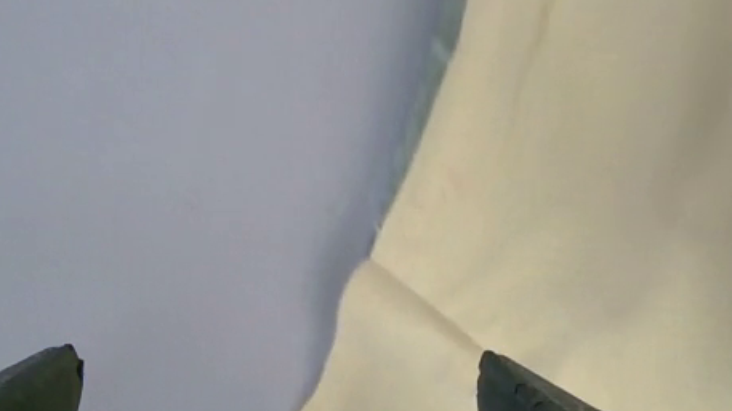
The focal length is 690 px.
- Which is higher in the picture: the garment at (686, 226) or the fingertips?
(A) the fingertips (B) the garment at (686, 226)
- B
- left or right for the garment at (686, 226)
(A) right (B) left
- A
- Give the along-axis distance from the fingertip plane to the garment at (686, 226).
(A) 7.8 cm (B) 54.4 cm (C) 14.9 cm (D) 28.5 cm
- A
